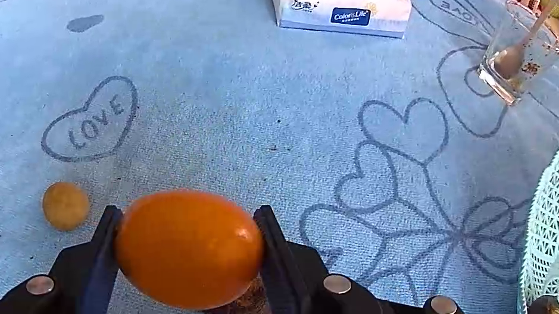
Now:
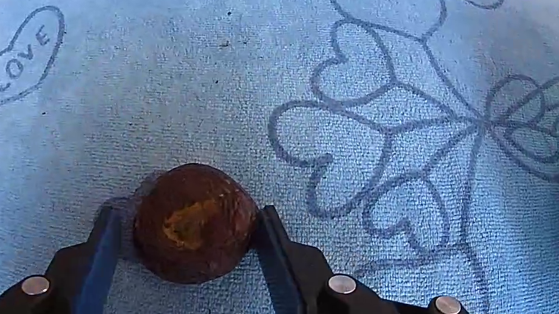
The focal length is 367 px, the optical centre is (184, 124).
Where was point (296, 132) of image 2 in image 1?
[319, 228]
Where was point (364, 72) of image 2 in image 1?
[375, 187]
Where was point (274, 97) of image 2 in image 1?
[306, 199]
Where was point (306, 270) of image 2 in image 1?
on the gripper
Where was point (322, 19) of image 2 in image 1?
[350, 138]
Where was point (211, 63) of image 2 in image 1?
[261, 163]
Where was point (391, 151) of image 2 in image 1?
[385, 250]
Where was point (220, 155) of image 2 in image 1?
hidden
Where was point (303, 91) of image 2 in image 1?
[328, 197]
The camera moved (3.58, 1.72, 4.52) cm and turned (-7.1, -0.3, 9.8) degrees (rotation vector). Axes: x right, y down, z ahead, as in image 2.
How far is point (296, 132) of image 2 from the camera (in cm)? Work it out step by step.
In image 1: (319, 228)
Lens distortion: too large to triangulate
Depth: about 14.2 cm
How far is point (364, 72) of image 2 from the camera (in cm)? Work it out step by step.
In image 1: (375, 187)
Lens distortion: too large to triangulate
Depth: about 15.1 cm
